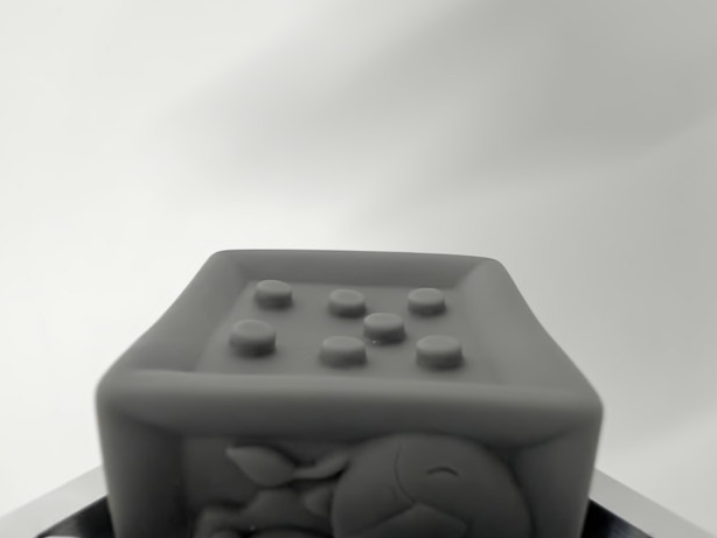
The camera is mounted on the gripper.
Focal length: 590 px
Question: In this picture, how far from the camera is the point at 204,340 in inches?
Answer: 3.1 inches

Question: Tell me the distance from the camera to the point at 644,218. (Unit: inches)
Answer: 10.0 inches

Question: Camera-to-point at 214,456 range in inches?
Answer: 2.8 inches

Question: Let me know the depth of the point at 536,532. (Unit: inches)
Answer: 3.0 inches

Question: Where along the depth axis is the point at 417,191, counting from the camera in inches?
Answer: 9.9 inches

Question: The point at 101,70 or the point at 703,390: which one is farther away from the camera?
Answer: the point at 703,390

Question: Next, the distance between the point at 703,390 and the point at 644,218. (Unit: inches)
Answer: 3.6 inches

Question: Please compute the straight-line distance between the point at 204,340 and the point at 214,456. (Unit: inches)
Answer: 0.6 inches

